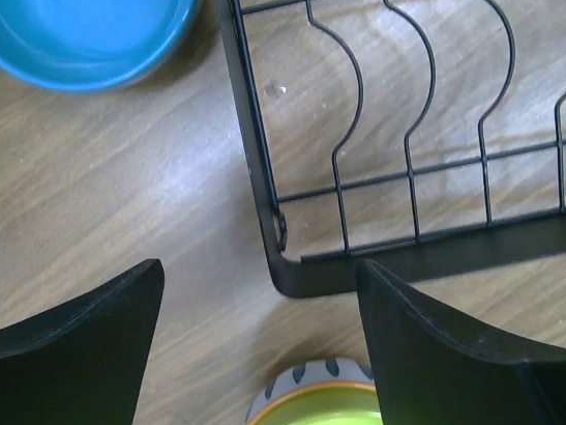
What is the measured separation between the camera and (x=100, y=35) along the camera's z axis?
0.208m

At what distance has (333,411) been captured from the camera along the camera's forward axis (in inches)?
6.83

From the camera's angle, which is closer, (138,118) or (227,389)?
(138,118)

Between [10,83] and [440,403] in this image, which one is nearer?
[440,403]

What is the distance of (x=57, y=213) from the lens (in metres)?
0.231

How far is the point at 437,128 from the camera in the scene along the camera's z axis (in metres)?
0.217

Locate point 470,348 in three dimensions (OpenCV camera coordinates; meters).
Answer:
(0.033, 0.024, 0.071)

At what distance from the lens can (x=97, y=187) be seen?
0.228 metres

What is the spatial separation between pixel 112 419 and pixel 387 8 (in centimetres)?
21.1

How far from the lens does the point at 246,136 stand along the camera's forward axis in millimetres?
215

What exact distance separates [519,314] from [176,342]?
20.5cm

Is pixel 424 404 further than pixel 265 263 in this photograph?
No

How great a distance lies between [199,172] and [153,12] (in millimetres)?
84

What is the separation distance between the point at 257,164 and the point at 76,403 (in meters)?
0.152

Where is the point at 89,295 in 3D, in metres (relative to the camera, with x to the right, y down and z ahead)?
(-0.051, 0.022, 0.105)

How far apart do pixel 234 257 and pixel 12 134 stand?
143mm

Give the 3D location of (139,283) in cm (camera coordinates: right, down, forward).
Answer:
(-4.5, 2.2, 12.5)

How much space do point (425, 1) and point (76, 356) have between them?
216mm

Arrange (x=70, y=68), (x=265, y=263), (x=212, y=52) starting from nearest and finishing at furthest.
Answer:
(x=70, y=68) → (x=212, y=52) → (x=265, y=263)

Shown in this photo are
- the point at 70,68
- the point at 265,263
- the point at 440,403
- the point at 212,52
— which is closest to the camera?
the point at 440,403

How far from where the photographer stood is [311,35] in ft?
0.688

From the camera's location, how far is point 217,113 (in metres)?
0.218

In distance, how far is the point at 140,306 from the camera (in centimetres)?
12.4
